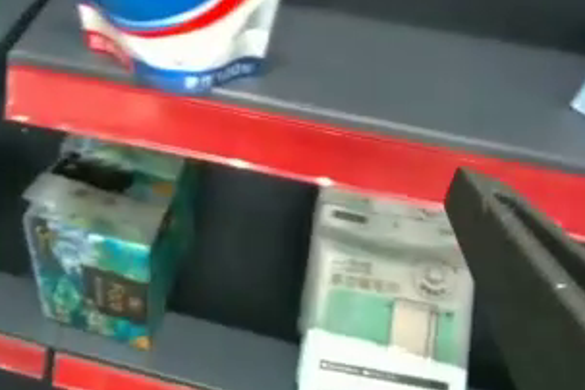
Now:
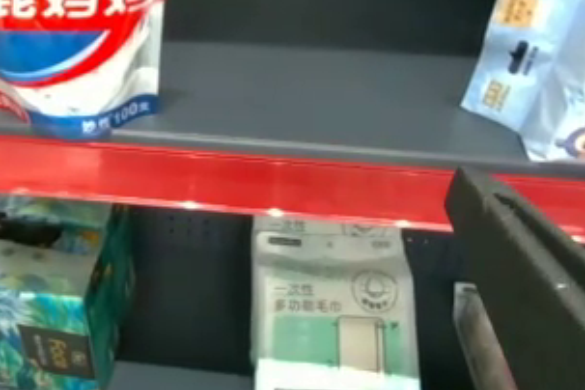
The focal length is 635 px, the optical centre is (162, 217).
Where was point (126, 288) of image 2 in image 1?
[184, 243]
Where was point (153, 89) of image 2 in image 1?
[259, 52]
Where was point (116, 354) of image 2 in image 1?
[168, 304]
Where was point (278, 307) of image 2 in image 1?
[335, 281]
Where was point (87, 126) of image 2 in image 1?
[190, 81]
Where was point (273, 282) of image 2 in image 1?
[332, 256]
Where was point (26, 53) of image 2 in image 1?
[141, 2]
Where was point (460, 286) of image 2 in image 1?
hidden
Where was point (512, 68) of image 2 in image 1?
out of view
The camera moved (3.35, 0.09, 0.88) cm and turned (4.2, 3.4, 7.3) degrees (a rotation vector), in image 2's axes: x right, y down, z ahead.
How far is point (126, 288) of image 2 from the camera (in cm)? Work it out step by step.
Match in image 1: (184, 243)
Lens distortion: small
Without the rotation = (184, 243) rotated by (-4.2, -3.4, -7.3) degrees = (153, 289)
Parallax in x = 153 − 126 = 27 px
Pixels from centre = 153 − 162 = -9 px
Depth = (focal length × move right − pixels from centre × move ahead) ÷ parallax = (635 × 3.35 − (-9) × 0.88) ÷ 27 = (2127.25 − (-7.92)) ÷ 27 = 2135.17 ÷ 27 = 79.1 cm
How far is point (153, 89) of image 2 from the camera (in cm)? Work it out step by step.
Match in image 1: (259, 52)
Lens distortion: small
Without the rotation = (259, 52) rotated by (-4.2, -3.4, -7.3) degrees = (201, 93)
Parallax in x = 201 − 153 = 48 px
Pixels from centre = 201 − 162 = 39 px
Depth = (focal length × move right − pixels from centre × move ahead) ÷ parallax = (635 × 3.35 − 39 × 0.88) ÷ 48 = (2127.25 − 34.32) ÷ 48 = 2092.93 ÷ 48 = 43.6 cm
